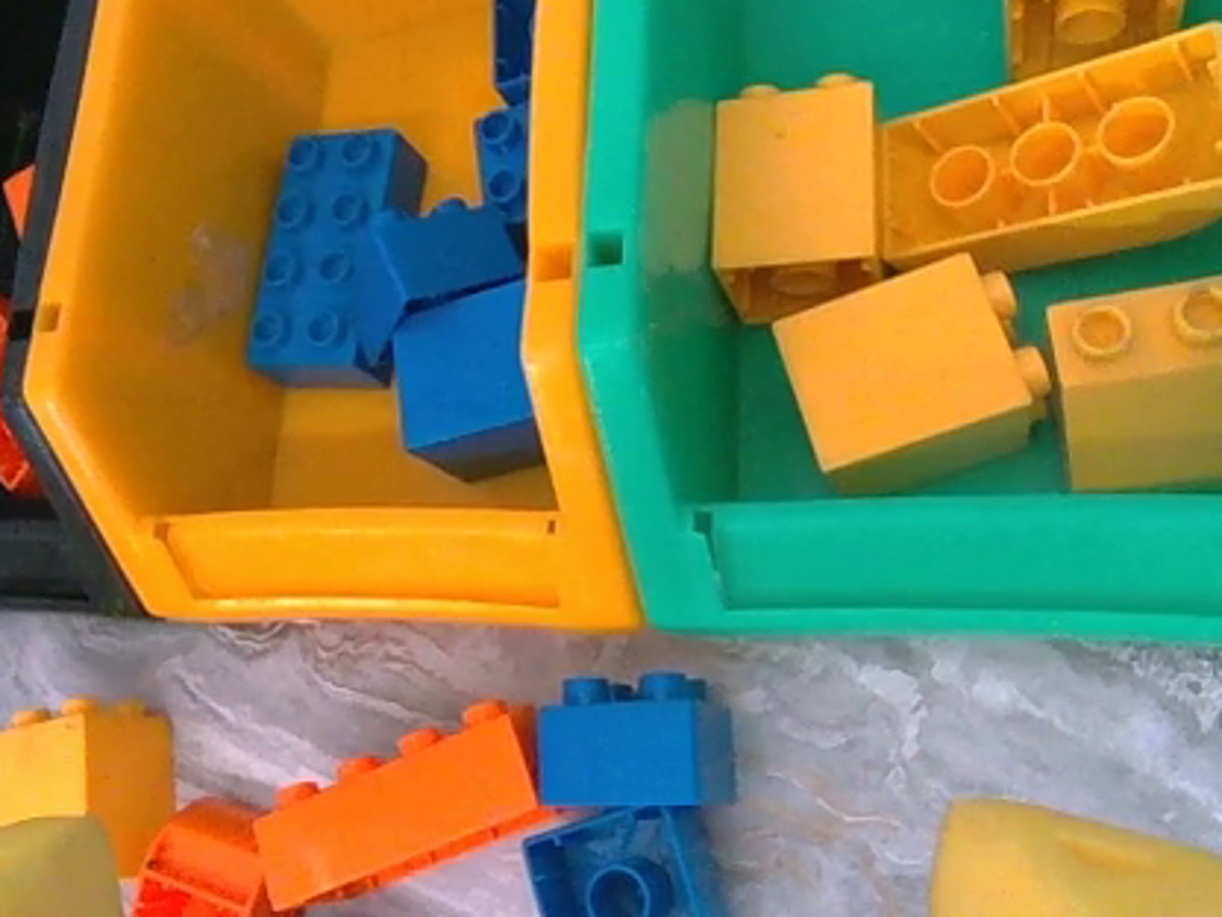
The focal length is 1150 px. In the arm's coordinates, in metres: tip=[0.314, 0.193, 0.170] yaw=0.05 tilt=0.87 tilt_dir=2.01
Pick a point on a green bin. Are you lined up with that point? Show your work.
Green bin: pixel (979, 559)
Going straight down, the gripper lands at: (847, 847)
Error right in the image ≈ 0.033 m
Error up in the image ≈ 0.045 m
Image right, in the arm's axes = (cos(yaw), sin(yaw)) = (cos(0.05), sin(0.05)) = (0.999, 0.050)
Image up, in the arm's axes = (-sin(yaw), cos(yaw)) = (-0.050, 0.999)
Move = error right × image right + error up × image up = 0.033 × (0.999, 0.050) + 0.045 × (-0.050, 0.999) = (0.031, 0.047) m
Target = tip + move = (0.314, 0.193) + (0.031, 0.047) = (0.345, 0.240) m
Distance to move = √(0.031² + 0.047²) = 0.056 m
Lined up (within 0.02 m)? 0.056 ≥ 0.02, so no
